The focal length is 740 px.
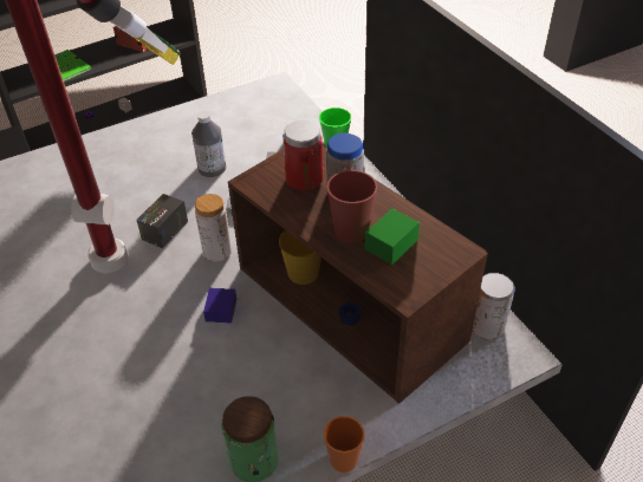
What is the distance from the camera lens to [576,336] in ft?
5.785

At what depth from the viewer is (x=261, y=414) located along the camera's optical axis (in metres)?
1.147

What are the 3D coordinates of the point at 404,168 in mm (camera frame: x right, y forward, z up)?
(251, 2233, 219)

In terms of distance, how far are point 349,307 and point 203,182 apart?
52.7 cm

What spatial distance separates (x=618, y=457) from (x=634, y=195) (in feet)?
2.732

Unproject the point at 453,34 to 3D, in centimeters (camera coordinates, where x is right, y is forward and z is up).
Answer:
(31.4, 176.5, 49.1)

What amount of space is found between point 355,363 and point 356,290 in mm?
176

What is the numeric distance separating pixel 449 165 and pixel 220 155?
0.639m

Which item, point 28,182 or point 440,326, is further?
point 28,182

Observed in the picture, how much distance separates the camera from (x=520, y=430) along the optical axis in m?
1.989

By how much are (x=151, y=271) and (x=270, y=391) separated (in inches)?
15.64

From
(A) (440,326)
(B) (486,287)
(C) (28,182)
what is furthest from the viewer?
(C) (28,182)

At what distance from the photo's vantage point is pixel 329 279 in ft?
4.952

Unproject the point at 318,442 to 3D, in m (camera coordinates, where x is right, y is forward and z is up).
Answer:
(-0.005, 1.265, -0.343)

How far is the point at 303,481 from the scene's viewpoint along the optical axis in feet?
3.991

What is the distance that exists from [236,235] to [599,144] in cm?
73.7

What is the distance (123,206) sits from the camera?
1.695 m

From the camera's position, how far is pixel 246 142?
6.078ft

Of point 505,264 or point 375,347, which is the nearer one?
point 375,347

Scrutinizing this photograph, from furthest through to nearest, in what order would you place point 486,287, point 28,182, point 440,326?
point 28,182 > point 486,287 > point 440,326

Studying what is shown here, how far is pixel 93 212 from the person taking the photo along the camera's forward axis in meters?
1.435

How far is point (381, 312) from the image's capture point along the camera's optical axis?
144.7 centimetres
